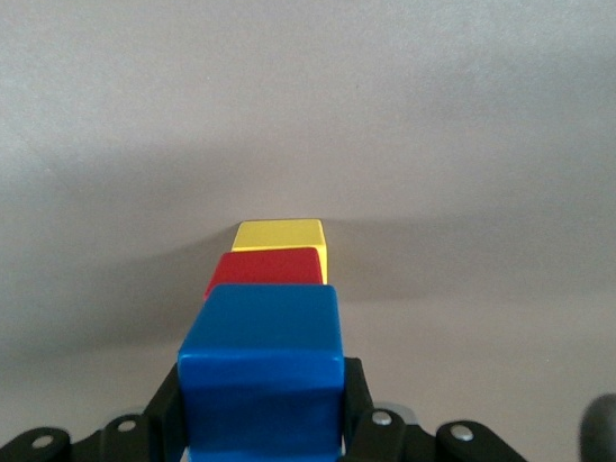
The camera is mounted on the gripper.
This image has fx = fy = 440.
How much further away from here is the red block at (268,268) than the blue block at (261,381)? Roughly is fine.

7 centimeters

how much further back is the point at (110,322) compared to the yellow block at (282,236)
Roughly is fine.

5 centimeters

What's the distance from my viewpoint to the point at (156,358)? Roughly is fine.

29 centimeters

So how far away from us is the point at (434,411) in this picture? Roughly is fine.

32 centimeters

please estimate depth for the point at (229,132)
Roughly is fine.

25 centimeters

How far is the point at (559,41) from me, looking through this camera? Roughly is fine.

24 centimeters

The point at (208,226) — depth? Roughly is fine.

27 centimeters

